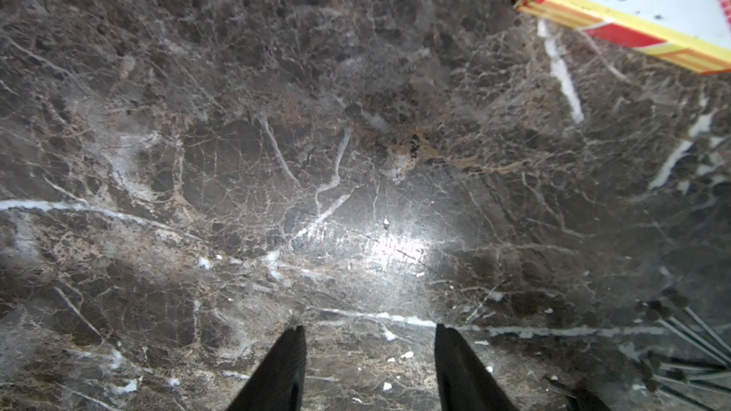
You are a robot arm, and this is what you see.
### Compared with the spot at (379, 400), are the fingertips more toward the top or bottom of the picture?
Top.

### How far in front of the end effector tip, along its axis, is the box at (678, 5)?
5.7 centimeters.

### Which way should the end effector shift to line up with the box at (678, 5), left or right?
Right.

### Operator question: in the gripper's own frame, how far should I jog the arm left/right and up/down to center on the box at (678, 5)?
Right by 11.5 centimeters and up by 9.9 centimeters.

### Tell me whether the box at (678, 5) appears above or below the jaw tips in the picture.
Above.

